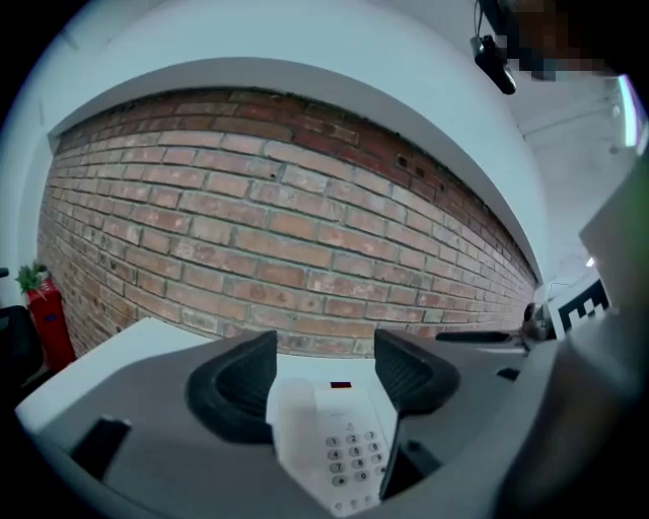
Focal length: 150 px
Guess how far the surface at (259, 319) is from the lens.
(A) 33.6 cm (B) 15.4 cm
(A) 33.6 cm

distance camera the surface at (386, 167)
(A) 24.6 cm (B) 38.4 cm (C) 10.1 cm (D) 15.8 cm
(B) 38.4 cm

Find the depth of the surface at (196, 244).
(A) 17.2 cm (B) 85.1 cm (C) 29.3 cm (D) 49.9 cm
(C) 29.3 cm

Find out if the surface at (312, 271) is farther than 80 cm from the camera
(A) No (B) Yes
(A) No

